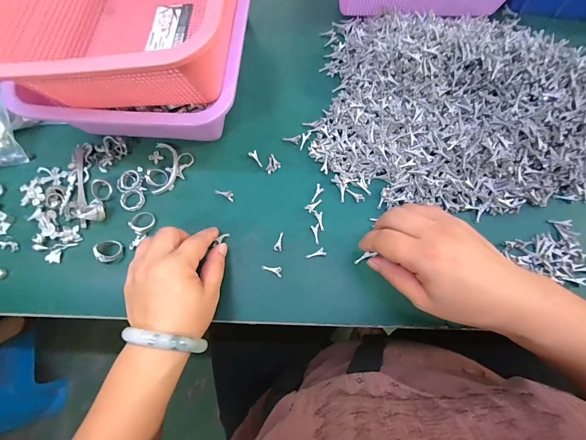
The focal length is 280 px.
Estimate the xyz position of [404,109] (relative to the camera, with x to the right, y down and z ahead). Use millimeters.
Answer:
(130, -128, 329)

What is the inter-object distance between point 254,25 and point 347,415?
478mm

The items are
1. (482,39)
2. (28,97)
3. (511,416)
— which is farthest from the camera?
(482,39)

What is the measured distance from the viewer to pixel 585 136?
0.296 metres

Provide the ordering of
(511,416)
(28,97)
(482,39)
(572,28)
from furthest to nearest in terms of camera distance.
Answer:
1. (572,28)
2. (482,39)
3. (28,97)
4. (511,416)

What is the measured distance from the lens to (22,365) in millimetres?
801

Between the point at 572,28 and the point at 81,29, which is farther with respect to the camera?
the point at 572,28

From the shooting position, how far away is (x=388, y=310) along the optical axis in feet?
0.935

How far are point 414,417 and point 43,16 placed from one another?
18.73 inches

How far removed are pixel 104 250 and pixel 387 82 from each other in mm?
366

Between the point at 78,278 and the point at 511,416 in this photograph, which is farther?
the point at 78,278

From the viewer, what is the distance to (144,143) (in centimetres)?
34.4

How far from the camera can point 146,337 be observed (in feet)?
0.716

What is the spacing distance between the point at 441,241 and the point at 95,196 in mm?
350

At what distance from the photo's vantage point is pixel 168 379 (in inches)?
8.74

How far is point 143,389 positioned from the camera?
0.700 ft

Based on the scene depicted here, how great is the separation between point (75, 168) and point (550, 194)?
53.6 centimetres

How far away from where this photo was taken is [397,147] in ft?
1.068

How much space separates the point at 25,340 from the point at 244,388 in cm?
79.5

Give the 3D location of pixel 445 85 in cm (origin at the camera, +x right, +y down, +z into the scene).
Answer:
(17.1, -15.0, 31.7)

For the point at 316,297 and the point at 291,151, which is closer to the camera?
the point at 316,297

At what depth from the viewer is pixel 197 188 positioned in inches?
12.83

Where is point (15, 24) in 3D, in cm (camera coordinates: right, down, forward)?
(-25.4, -17.9, 26.0)
